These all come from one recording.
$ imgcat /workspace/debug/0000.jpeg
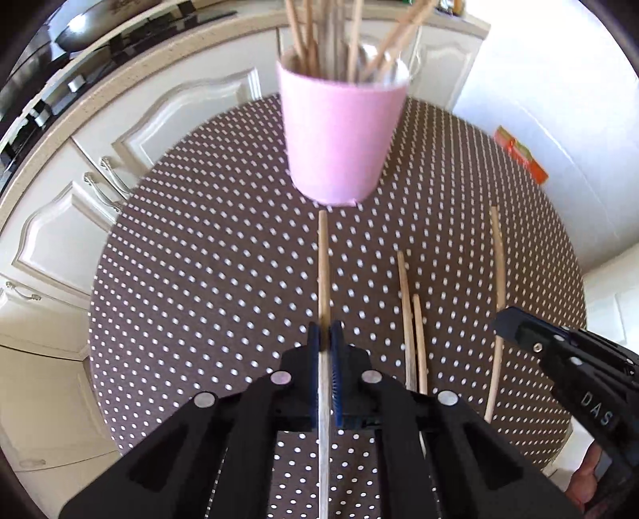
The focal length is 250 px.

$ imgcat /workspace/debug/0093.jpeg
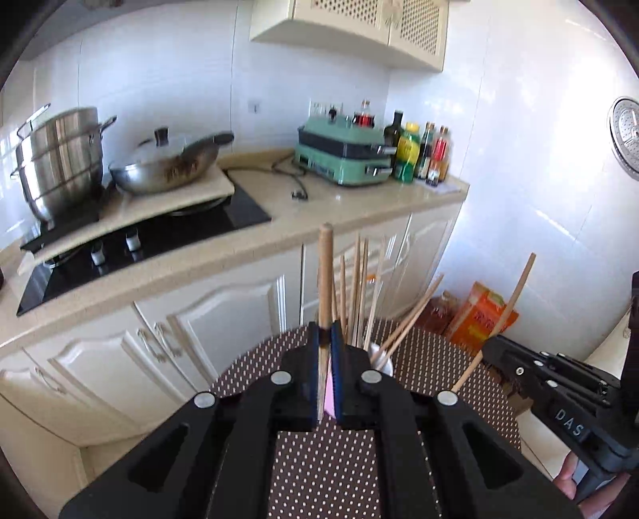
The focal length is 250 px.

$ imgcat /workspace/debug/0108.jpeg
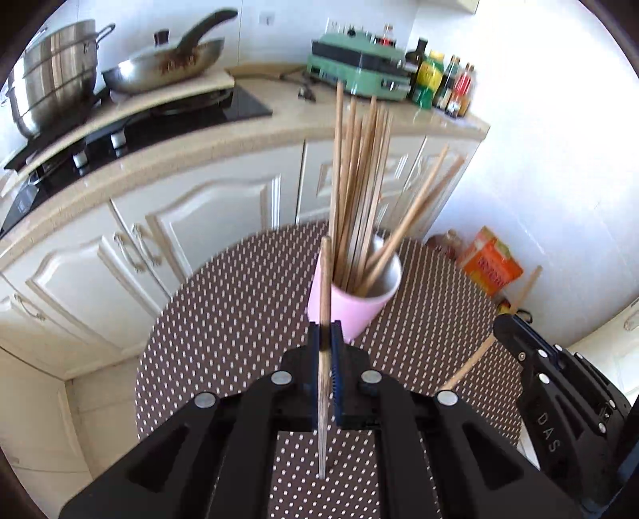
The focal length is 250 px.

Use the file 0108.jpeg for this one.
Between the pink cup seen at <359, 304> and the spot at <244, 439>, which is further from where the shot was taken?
pink cup seen at <359, 304>
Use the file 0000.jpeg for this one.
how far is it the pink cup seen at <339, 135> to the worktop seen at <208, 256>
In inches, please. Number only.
5.6
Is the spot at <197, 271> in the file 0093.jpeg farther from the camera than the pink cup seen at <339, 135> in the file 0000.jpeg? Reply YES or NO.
YES
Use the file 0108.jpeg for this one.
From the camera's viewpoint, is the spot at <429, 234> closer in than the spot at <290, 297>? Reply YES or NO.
NO
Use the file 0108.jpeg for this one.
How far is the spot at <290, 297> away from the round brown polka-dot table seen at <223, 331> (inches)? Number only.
3.8
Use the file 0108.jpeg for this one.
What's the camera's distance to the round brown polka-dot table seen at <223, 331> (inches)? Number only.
10.8
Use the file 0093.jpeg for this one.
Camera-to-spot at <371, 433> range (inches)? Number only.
11.7
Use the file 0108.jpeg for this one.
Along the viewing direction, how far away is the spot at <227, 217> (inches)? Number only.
20.2
